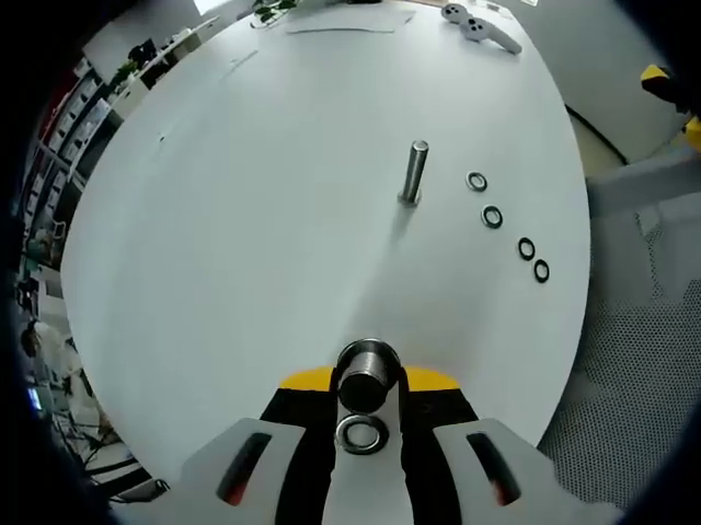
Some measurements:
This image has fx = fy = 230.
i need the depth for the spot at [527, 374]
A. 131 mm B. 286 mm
A
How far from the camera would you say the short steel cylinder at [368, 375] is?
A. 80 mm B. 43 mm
A
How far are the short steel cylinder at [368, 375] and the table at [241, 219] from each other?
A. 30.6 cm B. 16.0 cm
B
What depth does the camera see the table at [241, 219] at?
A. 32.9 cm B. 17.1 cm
B
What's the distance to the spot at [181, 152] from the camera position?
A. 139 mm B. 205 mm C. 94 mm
B
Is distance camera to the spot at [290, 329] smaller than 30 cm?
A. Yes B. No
A
